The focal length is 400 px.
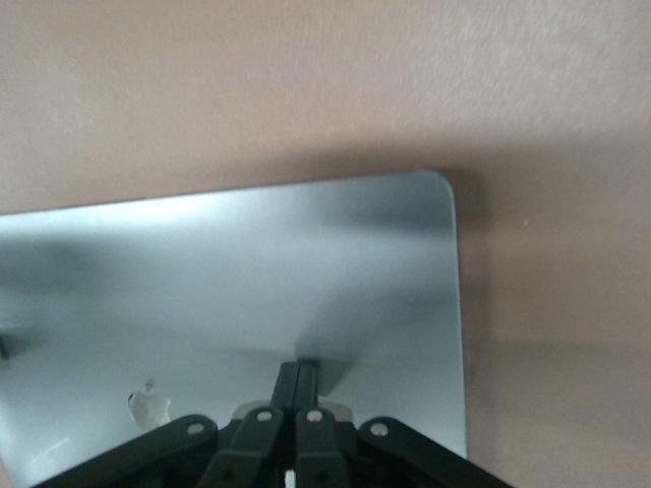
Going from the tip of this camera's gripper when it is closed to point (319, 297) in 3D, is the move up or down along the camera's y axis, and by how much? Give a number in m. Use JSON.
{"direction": "up", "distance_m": 0.040}

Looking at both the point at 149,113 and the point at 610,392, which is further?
the point at 149,113

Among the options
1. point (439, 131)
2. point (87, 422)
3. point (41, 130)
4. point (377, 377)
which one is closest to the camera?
point (439, 131)

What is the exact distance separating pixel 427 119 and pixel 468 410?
0.364ft

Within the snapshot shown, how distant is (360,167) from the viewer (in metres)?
0.141

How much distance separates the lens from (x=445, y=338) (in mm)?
141

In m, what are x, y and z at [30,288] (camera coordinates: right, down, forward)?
(-0.158, 0.023, 0.207)

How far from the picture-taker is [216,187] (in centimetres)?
16.2

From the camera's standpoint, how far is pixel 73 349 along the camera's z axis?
0.687 feet

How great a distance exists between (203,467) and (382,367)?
2.87 inches

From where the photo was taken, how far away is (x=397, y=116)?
0.132 m

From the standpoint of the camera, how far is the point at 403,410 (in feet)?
0.508

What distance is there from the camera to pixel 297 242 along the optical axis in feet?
0.485

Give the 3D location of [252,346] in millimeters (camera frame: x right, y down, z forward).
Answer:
(-32, 43, 169)

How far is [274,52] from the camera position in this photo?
139 mm

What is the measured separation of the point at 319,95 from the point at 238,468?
4.57 inches

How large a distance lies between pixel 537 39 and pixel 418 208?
0.196 feet

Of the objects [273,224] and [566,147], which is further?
[273,224]

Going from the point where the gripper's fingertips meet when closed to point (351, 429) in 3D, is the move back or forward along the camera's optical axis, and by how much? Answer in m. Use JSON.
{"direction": "back", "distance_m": 0.045}

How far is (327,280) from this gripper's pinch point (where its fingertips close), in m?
0.050

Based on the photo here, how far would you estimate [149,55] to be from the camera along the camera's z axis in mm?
155

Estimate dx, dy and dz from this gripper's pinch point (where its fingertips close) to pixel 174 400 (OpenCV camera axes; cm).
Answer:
(-6.5, 1.7, 3.0)

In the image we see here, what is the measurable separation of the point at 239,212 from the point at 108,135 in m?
0.075

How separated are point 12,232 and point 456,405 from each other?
0.736ft

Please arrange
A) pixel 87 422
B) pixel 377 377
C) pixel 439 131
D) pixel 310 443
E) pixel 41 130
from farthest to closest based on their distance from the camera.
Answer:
pixel 87 422
pixel 41 130
pixel 377 377
pixel 439 131
pixel 310 443

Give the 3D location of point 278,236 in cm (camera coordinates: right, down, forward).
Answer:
(-1.9, -0.4, 15.0)

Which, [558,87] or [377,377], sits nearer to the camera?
[558,87]
